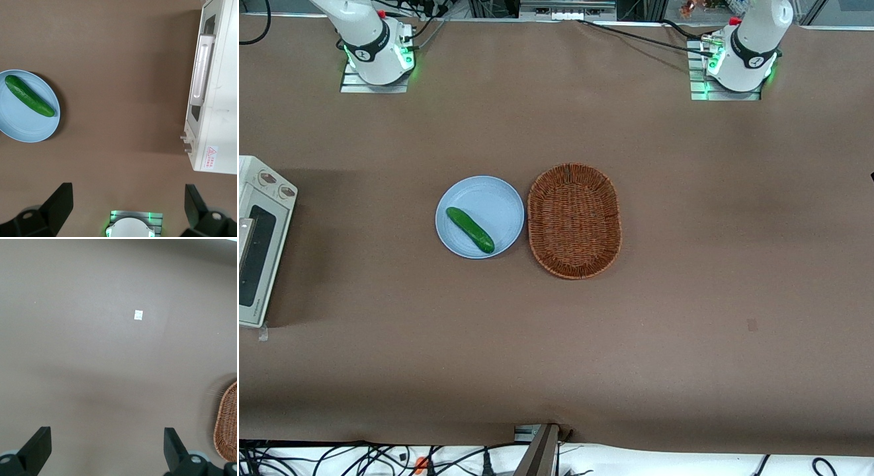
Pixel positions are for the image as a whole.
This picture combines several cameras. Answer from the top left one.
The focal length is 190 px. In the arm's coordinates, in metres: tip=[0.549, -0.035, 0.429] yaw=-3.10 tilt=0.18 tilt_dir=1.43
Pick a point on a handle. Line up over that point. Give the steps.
Handle: at (201, 74)
Going straight down, the gripper lands at: (146, 92)
Error right in the picture ≈ 0.111 m
Error up in the picture ≈ 0.067 m
Picture right, in the arm's axes = (cos(yaw), sin(yaw)) = (cos(-3.10), sin(-3.10)) = (-0.999, -0.042)
Picture up, in the arm's axes = (-sin(yaw), cos(yaw)) = (0.042, -0.999)
Move = error right × picture right + error up × picture up = 0.111 × (-0.999, -0.042) + 0.067 × (0.042, -0.999) = (-0.108, -0.072) m
Target = tip + move = (0.549, -0.035) + (-0.108, -0.072) = (0.441, -0.107) m
Length of the move = √((-0.108)² + (-0.072)²) = 0.130 m
Lined up before moving (within 0.02 m)? 0.130 ≥ 0.02, so no
